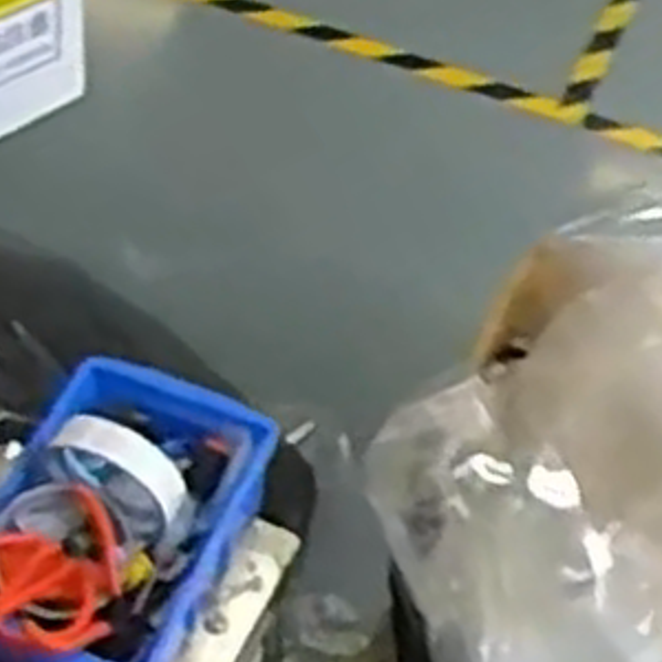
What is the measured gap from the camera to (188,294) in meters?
2.353

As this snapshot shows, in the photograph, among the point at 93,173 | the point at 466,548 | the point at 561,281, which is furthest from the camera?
the point at 93,173

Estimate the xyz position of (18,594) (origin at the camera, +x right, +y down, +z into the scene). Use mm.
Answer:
(-170, 143, 884)

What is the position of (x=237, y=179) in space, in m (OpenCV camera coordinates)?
(-0.138, -0.222, 2.355)

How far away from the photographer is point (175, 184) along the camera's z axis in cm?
235.5

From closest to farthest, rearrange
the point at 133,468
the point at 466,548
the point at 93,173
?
the point at 133,468
the point at 466,548
the point at 93,173

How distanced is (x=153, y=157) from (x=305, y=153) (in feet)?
0.734

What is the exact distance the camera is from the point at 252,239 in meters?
2.372

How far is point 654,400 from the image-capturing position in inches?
45.92

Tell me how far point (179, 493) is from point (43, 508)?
0.266 ft

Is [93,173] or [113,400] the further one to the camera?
[93,173]

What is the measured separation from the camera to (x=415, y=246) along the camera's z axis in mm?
2363

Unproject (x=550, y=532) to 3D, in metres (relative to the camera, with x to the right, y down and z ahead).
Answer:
(0.155, 0.142, 1.164)

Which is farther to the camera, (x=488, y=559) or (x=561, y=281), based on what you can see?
(x=561, y=281)

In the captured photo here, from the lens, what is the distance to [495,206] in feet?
7.662

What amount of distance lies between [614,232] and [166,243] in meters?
1.117

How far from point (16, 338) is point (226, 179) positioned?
1.110m

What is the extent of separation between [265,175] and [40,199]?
0.332m

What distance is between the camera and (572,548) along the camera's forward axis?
116.3cm

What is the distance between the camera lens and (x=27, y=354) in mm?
1273

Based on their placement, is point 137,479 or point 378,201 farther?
point 378,201

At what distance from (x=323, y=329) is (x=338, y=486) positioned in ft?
1.694

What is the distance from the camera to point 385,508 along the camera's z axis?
1.159 meters
